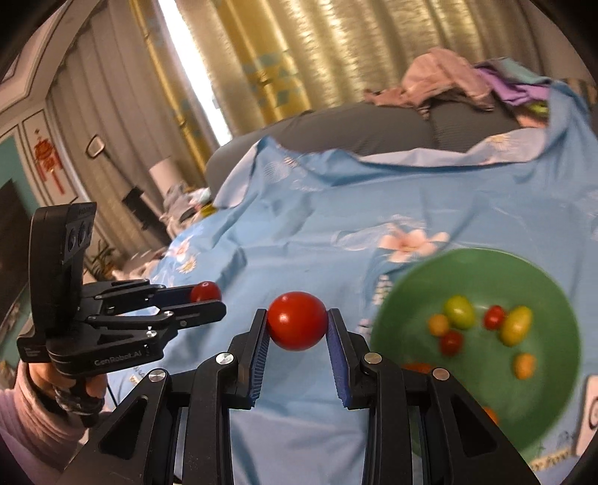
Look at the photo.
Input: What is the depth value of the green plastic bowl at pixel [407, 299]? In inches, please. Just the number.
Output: 8.1
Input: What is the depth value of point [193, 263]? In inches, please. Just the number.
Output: 20.2
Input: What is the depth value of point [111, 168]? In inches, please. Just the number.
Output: 51.4
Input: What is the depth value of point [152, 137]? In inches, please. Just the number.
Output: 43.2
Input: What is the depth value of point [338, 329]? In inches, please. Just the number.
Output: 3.8
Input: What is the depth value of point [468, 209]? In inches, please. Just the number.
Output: 12.3
